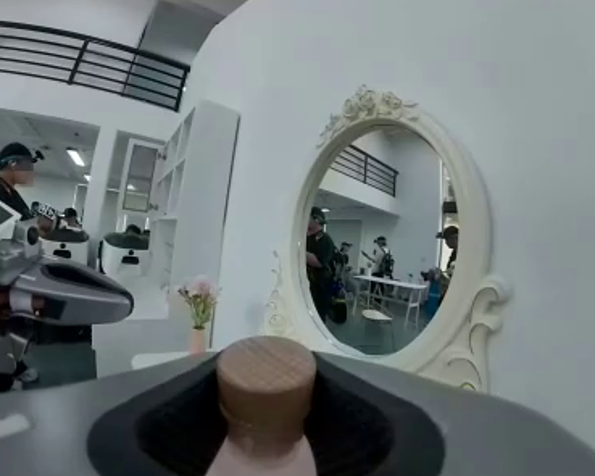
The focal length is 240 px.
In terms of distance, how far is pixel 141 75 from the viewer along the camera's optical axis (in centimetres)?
250.0

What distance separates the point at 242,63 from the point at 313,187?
44.94 inches

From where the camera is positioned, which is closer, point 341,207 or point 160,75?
point 341,207

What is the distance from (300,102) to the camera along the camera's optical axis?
0.784m

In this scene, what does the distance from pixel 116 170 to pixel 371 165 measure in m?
3.150

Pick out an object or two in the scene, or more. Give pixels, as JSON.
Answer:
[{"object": "bottle", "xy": [253, 473]}]

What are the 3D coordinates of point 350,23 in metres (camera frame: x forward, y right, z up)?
(0.619, 0.185, 0.671)

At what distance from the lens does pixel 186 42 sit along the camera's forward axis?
300.8 cm

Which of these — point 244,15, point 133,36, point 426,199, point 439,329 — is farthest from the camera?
point 133,36

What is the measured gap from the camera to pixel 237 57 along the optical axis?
1.374 meters

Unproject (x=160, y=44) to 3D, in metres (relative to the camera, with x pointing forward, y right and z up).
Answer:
(2.795, -2.027, 3.015)

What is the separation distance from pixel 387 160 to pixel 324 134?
196 millimetres

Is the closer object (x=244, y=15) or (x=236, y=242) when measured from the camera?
(x=236, y=242)

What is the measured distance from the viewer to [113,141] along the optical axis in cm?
228.0

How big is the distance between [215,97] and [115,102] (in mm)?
1796

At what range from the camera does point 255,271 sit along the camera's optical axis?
911 millimetres

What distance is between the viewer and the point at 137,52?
7.882ft

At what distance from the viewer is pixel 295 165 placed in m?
0.774
